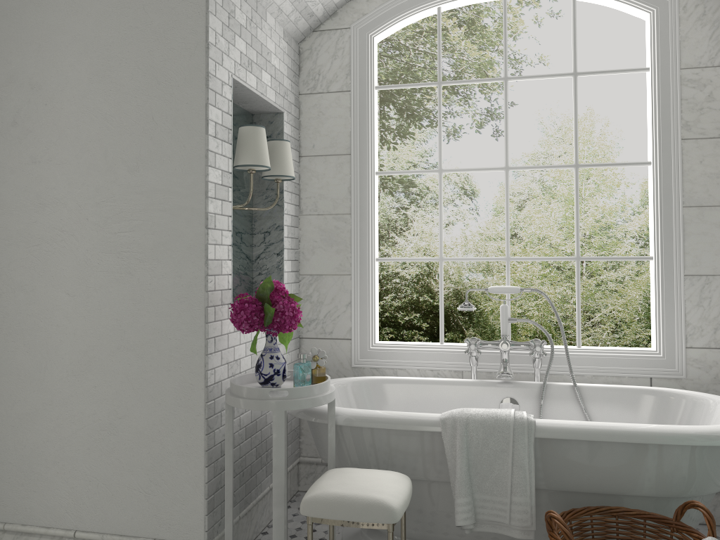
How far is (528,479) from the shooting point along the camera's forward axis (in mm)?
2377

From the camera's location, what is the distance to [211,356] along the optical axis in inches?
105

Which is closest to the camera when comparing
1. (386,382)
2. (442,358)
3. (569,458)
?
(569,458)

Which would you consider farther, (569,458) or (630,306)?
(630,306)

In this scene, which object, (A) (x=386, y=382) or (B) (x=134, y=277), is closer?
(B) (x=134, y=277)

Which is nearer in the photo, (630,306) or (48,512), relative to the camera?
(48,512)

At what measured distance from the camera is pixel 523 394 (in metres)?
3.22

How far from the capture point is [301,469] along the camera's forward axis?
3780 millimetres

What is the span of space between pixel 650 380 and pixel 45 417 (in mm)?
3028

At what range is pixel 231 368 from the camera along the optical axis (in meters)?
2.86

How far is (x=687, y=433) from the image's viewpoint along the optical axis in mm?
2321

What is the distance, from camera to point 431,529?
8.79 feet

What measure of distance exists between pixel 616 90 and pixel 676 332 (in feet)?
19.0

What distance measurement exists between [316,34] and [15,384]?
2530 mm

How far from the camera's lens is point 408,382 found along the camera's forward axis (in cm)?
336

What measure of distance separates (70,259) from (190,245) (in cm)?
59

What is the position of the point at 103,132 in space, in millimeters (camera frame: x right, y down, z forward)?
(-1141, -495, 2775)

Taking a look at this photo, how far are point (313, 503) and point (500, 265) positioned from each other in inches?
266

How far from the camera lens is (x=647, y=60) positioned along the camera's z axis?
3469 mm

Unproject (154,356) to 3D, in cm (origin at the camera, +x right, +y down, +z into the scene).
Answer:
(-89, 48, 269)

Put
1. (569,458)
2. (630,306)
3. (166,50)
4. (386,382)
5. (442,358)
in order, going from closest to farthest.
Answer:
(569,458)
(166,50)
(386,382)
(442,358)
(630,306)

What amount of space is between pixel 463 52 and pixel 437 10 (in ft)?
17.3

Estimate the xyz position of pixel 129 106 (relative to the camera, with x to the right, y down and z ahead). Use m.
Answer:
(-1.02, -0.61, 2.75)
